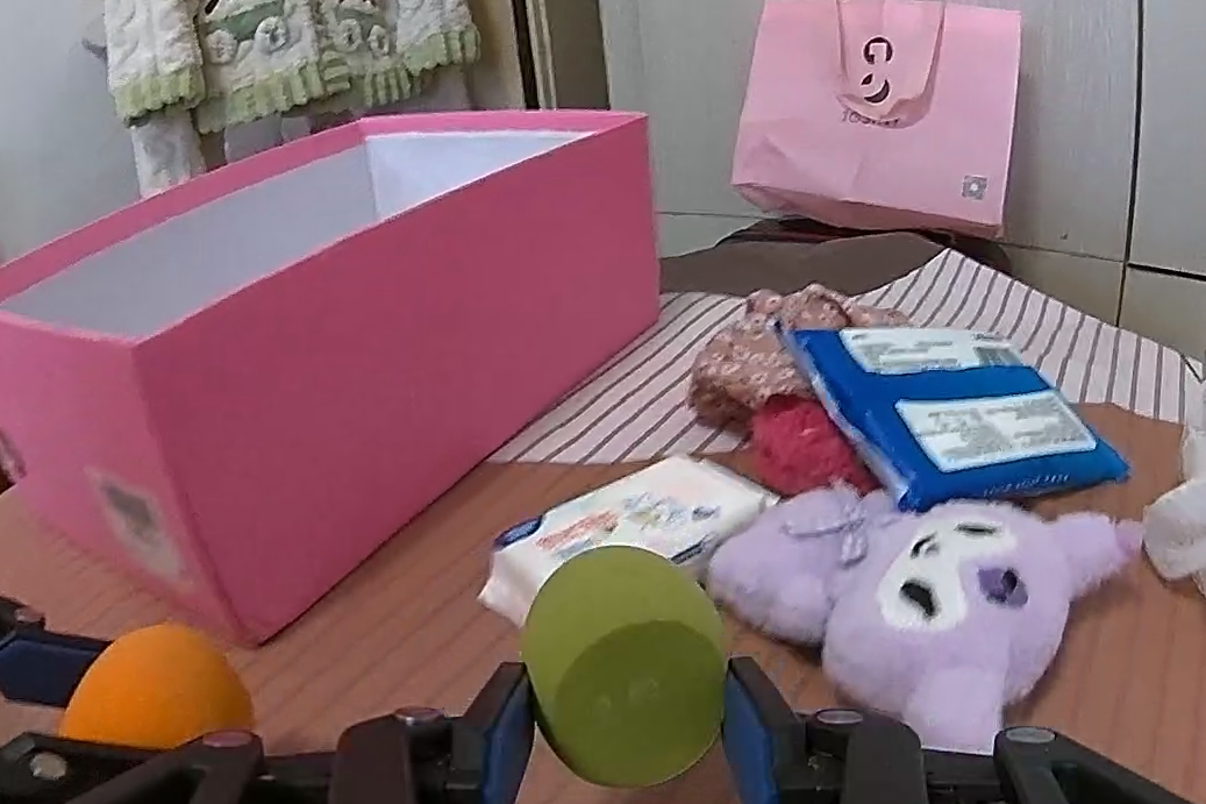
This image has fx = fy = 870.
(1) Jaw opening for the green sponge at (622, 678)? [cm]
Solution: 3.1 centimeters
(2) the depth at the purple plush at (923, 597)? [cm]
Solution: 20.7 centimeters
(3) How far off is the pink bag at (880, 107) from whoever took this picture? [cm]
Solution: 85.8 centimeters
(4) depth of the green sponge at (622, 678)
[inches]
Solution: 5.1 inches
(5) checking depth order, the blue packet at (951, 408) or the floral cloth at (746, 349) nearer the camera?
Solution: The blue packet
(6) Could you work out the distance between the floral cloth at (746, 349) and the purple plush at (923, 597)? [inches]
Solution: 5.8 inches
